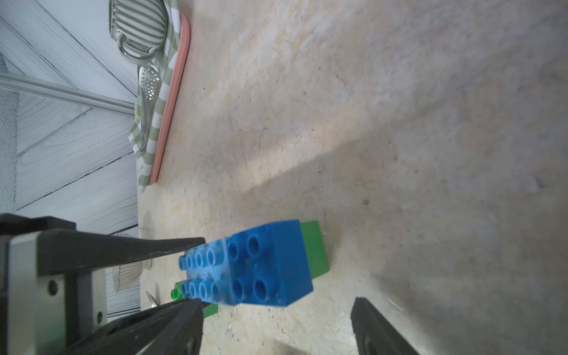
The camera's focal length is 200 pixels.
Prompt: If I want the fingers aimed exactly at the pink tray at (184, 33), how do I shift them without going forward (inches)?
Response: Correction is 5.5 inches left and 5.7 inches up.

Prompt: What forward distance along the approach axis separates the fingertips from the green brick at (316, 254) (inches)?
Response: Roughly 1.2 inches ahead of the tips.

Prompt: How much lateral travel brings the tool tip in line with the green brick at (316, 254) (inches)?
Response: Roughly 0.8 inches right for the green brick at (316, 254).

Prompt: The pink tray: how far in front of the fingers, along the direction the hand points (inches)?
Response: 11.1 inches along the approach axis.

